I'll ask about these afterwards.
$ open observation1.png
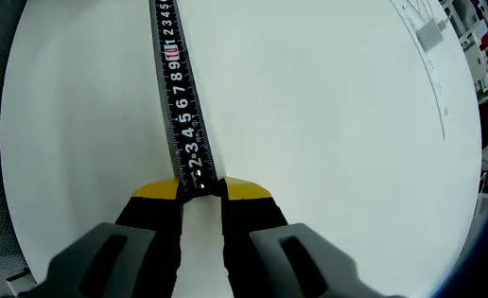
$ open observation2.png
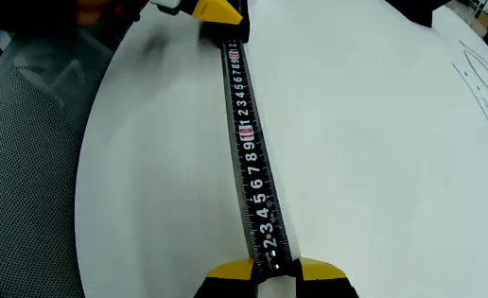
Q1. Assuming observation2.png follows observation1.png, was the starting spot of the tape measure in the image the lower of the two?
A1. no

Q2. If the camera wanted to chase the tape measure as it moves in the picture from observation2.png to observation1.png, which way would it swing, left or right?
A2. left

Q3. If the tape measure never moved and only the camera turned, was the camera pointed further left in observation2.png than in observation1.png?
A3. yes

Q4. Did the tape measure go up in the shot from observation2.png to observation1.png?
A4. yes

